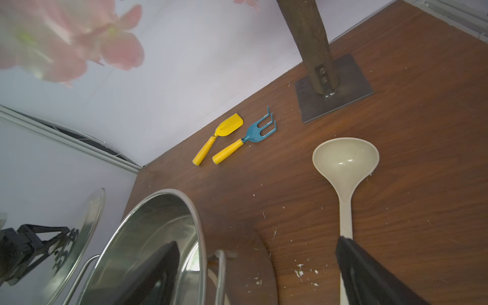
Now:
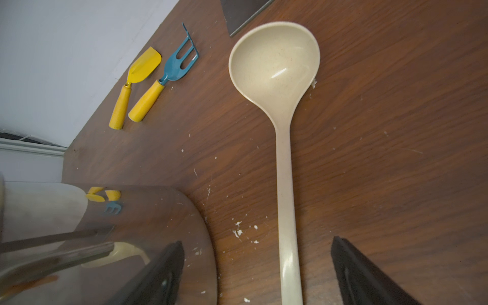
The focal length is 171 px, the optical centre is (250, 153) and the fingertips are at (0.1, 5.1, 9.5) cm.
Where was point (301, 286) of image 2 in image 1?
out of view
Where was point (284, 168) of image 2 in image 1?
[345, 229]
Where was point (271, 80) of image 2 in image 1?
[339, 165]
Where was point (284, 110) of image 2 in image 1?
[347, 187]
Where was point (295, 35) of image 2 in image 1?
[363, 145]
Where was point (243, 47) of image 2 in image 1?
[326, 145]
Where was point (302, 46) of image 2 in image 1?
[367, 151]
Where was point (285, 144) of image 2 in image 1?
[347, 211]
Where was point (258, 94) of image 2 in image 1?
[328, 172]
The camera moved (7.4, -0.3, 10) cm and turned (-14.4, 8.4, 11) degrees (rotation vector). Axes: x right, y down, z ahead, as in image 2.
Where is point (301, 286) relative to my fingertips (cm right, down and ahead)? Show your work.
Match in image 1: out of view, so can't triangulate
Depth ~ 16.0 cm
Right of the camera ~ 4.7 cm
Down from the camera ~ 11.6 cm
Offset = (right, down, depth) - fingertips = (4.7, 11.6, 16.0) - (0.1, 5.1, 9.5) = (4.6, 6.5, 6.5) cm
Between the fingers? no
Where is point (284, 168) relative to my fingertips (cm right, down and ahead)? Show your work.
Match in image 1: (345, 229)
Lens distortion: small
Without the rotation = (345, 229) rotated by (14.4, -8.4, -11) degrees = (317, 164)
Shift in x = 317 - 284 = 33 px
Pixels from centre = 317 - 250 = 67 px
Depth = (focal length * move right - pixels from centre * move ahead) / shift = (171 * 7.4 - 67 * 10) / 33 = (1265.4 - 670) / 33 = 595.4 / 33 = 18.0 cm
Right of the camera = (x - centre x) * depth / focal length = (284 - 250) * 18.0 / 171 = 3.6 cm
Down from the camera = (y - centre y) * depth / focal length = (168 - 153) * 18.0 / 171 = 1.6 cm
Offset = (right, down, depth) - fingertips = (3.6, 1.6, 18.0) - (0.1, 5.1, 9.5) = (3.5, -3.5, 8.5) cm
Between the fingers? no
